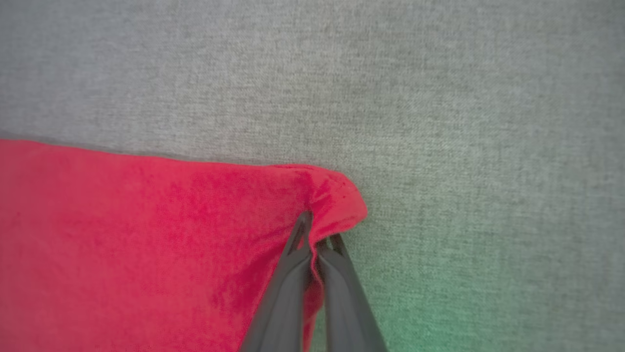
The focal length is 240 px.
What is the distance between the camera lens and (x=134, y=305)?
0.100m

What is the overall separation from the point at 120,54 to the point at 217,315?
0.136 metres

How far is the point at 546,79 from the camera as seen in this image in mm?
94

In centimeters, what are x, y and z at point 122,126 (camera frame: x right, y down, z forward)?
(-9.1, -2.4, 11.5)

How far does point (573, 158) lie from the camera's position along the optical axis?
0.293 ft

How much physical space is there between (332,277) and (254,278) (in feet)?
0.139

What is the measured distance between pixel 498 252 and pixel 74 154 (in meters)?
0.186

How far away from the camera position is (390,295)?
0.306 ft

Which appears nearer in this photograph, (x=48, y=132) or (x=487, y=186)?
(x=487, y=186)

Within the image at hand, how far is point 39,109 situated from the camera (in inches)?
4.92

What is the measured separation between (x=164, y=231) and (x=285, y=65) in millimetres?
89

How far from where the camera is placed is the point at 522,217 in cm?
8.9

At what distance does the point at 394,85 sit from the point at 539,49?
0.063 m

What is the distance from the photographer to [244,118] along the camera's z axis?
0.107m

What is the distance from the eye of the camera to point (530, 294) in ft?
0.285

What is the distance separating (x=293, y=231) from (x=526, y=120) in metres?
0.101

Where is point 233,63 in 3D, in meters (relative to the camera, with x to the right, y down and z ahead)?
(-0.036, -0.052, 0.111)

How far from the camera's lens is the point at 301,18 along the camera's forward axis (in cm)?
11.1

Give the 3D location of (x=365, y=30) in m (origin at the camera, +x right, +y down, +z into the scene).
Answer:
(0.024, -0.064, 0.106)
